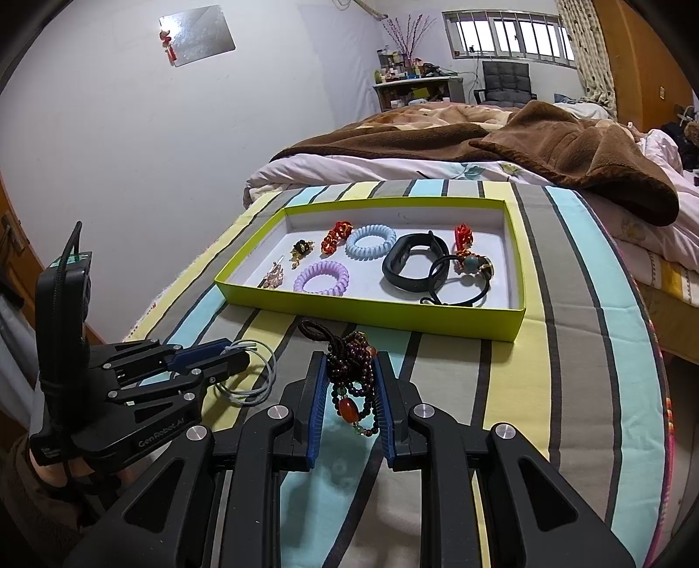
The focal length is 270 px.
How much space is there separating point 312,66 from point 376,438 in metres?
2.124

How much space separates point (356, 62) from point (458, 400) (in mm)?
2554

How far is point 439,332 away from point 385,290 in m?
0.064

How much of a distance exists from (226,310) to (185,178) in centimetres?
120.6

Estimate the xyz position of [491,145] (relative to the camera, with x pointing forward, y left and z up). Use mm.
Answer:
(484, -330, 340)

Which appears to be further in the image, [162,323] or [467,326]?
[162,323]

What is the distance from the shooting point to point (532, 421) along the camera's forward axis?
11.7 cm

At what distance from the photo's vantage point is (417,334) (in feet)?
0.617

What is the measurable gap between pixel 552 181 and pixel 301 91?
1.701 m

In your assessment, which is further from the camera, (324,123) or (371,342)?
(324,123)

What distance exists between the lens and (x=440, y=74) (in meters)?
1.592

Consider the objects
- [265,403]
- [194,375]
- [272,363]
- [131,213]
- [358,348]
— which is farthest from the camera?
[131,213]

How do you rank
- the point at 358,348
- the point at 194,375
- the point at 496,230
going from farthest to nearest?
the point at 496,230 > the point at 194,375 > the point at 358,348

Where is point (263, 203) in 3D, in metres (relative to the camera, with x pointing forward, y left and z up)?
(0.471, 0.158, 0.169)

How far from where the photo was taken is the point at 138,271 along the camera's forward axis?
100.7 cm

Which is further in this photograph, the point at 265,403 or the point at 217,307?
the point at 217,307

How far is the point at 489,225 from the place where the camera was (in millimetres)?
250

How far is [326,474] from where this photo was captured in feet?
0.428

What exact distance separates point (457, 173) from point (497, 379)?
0.466 metres

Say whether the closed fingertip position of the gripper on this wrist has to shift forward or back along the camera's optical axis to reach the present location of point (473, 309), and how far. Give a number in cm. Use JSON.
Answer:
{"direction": "forward", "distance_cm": 2.2}

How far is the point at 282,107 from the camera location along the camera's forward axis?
135.2 cm

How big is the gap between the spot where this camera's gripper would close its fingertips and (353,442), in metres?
0.054

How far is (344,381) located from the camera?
0.385 ft

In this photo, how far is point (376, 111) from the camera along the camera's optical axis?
205.1cm

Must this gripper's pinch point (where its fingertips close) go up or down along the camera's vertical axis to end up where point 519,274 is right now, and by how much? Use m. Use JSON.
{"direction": "up", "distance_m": 0.051}

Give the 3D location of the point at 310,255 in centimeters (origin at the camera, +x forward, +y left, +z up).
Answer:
(29.6, 4.1, 4.2)

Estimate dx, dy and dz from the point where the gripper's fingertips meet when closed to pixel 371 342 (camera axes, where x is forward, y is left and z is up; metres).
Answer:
(0.065, -0.016, 0.001)
